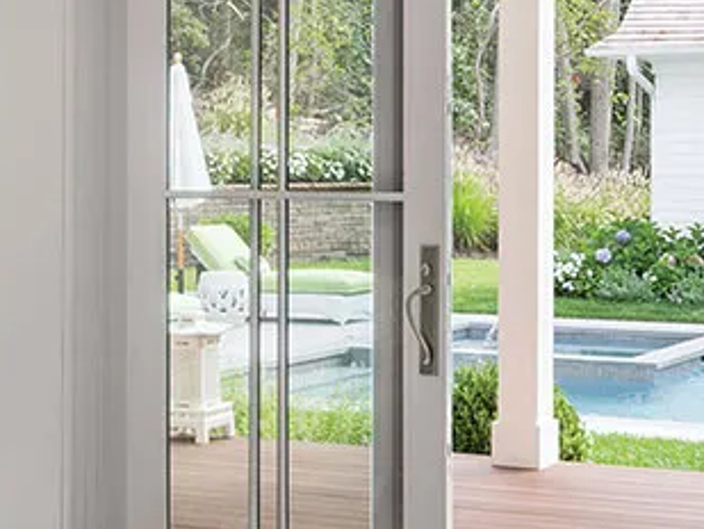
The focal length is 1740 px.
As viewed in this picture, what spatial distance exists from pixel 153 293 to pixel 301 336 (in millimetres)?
443

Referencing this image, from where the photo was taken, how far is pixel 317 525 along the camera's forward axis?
432cm

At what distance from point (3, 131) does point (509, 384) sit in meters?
3.26

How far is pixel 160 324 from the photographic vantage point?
14.8 feet

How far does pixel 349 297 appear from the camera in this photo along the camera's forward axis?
4.28 meters

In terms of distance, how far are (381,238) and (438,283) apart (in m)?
0.20

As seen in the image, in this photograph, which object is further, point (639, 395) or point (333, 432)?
point (639, 395)

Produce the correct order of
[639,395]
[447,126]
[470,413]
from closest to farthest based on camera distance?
[447,126] < [470,413] < [639,395]

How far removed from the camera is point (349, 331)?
4287mm

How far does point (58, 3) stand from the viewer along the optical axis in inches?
178

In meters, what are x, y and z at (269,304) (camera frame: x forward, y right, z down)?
(4.39, -0.20, 0.10)

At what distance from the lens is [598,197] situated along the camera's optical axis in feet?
40.7

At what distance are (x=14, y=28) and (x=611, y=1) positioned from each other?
8.57 meters

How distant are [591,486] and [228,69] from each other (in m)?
3.11

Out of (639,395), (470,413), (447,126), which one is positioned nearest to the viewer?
(447,126)

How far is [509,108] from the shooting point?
286 inches

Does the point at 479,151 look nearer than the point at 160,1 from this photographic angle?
No

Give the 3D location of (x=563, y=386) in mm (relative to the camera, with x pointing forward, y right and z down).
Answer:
(11140, 1361, 786)

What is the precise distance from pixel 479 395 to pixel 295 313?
183 inches

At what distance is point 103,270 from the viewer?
4.62 meters

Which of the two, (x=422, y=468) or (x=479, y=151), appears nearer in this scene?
(x=422, y=468)

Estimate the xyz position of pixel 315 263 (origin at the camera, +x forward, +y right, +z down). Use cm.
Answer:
(432, -9, 0)

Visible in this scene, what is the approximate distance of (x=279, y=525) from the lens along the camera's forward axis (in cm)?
437
